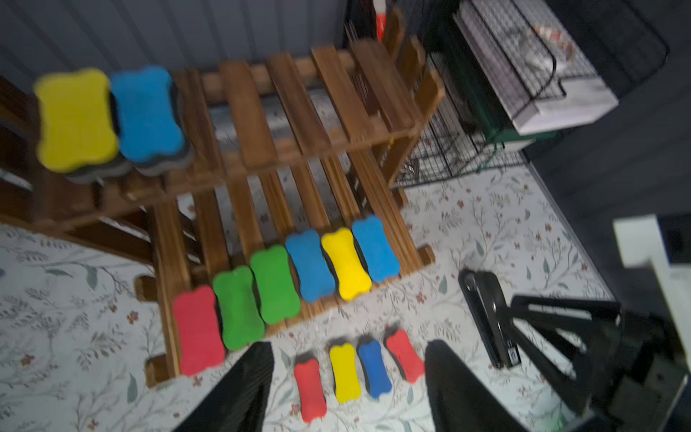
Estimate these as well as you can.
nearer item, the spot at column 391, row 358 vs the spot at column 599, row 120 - the spot at column 391, row 358
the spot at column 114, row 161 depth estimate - 15 centimetres
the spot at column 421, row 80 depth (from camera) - 21 centimetres
